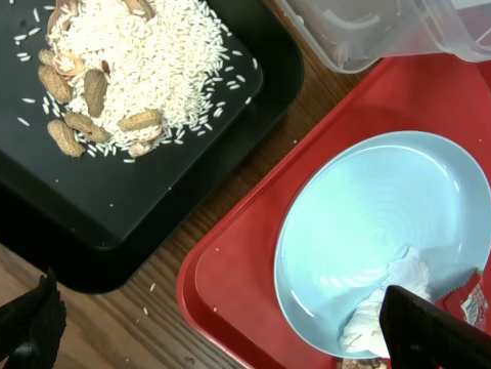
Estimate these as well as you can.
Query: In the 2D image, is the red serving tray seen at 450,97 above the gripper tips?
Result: Yes.
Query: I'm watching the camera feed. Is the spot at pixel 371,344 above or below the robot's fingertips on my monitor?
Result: The spot at pixel 371,344 appears below the robot's fingertips in the image.
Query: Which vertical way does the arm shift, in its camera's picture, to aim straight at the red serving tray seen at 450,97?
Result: Up.
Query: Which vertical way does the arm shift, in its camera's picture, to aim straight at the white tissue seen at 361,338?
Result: Down.
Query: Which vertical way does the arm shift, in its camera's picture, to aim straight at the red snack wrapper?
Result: Down.
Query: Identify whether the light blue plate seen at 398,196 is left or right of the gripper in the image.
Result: I'm going with right.
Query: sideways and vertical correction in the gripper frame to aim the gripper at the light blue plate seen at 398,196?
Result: The gripper should go 13.8 cm to the right and 5.0 cm down.
